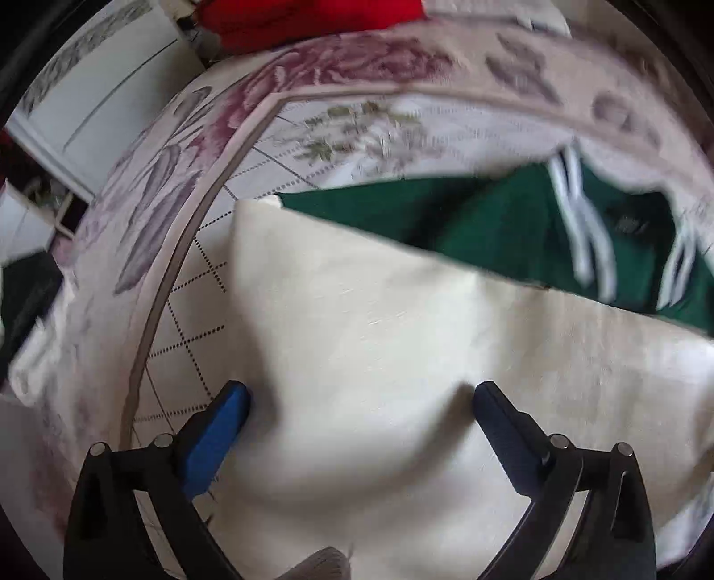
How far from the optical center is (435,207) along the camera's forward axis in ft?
0.593

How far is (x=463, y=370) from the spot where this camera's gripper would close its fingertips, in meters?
0.055

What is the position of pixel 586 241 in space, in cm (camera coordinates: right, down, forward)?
(17.1, -4.4, 14.8)

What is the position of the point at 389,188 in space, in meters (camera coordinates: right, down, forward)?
(0.024, -0.085, 0.194)

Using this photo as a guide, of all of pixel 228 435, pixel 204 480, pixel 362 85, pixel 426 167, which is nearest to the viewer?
pixel 204 480

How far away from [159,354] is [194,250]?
10.0 cm

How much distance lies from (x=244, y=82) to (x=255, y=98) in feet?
0.472

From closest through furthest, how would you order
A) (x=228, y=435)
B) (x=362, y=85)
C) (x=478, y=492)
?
(x=228, y=435)
(x=478, y=492)
(x=362, y=85)

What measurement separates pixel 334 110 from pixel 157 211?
0.849 feet

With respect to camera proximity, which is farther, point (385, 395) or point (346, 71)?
point (346, 71)

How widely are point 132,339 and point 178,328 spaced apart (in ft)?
0.274

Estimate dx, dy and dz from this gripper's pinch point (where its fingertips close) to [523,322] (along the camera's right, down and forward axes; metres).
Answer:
(0.099, -0.021, 0.011)

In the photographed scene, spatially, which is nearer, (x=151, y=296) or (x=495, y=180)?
(x=495, y=180)

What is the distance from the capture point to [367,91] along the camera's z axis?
0.266 m

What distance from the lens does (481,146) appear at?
19.7 centimetres

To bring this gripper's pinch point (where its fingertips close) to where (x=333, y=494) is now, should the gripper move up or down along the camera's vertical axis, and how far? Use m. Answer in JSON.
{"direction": "down", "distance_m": 0.057}

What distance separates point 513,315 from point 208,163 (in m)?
0.367

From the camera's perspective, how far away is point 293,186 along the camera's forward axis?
22.0cm

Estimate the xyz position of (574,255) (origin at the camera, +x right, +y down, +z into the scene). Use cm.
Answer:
(15.4, -3.1, 14.7)

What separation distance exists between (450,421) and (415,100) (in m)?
0.308

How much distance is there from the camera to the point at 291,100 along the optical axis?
29.5 cm

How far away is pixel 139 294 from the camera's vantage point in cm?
22.5

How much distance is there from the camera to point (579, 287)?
0.459 ft

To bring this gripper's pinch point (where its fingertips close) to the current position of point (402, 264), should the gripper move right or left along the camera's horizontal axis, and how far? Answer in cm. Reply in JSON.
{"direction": "right", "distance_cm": 2.3}

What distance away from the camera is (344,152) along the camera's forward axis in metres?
0.224

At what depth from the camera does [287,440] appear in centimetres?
10.5
